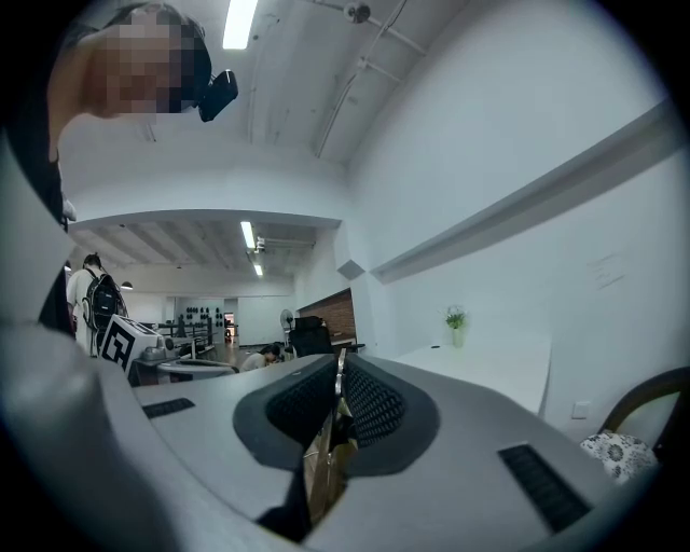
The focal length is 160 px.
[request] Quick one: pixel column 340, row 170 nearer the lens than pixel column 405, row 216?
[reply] Nope
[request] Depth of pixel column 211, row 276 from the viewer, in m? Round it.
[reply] It's 5.4 m away.
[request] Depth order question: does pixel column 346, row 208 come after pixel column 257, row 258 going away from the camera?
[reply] Nope
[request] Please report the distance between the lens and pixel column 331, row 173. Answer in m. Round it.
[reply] Roughly 2.1 m.
